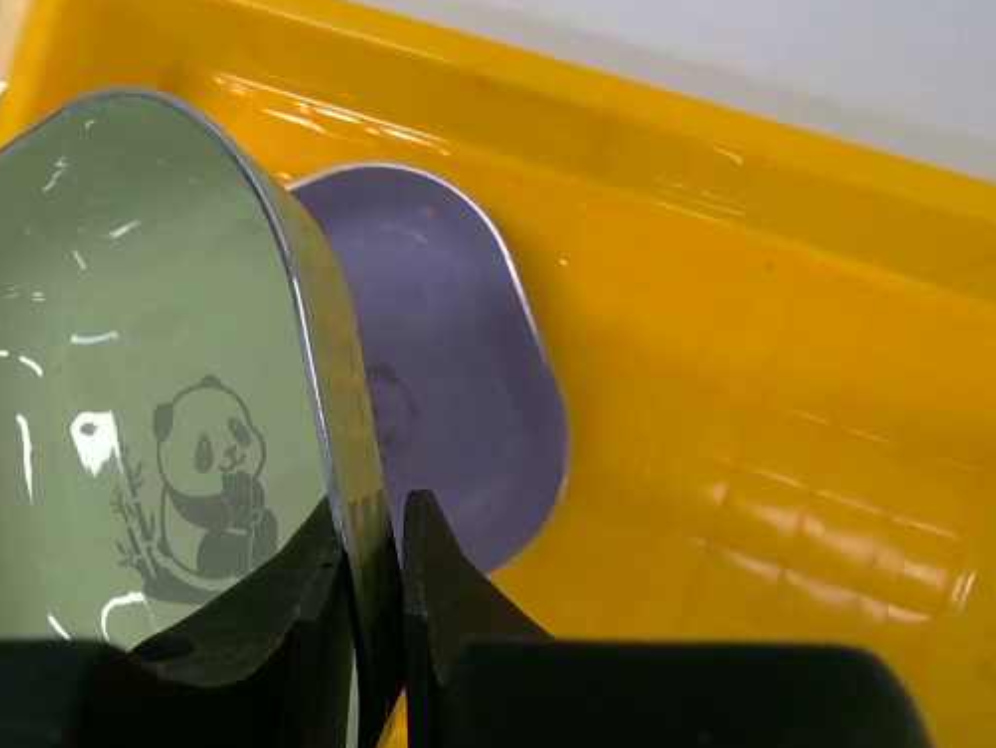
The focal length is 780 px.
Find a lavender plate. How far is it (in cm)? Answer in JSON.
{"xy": [464, 388], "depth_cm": 28.0}
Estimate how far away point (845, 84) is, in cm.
27.5
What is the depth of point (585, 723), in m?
0.031
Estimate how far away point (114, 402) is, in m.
0.180
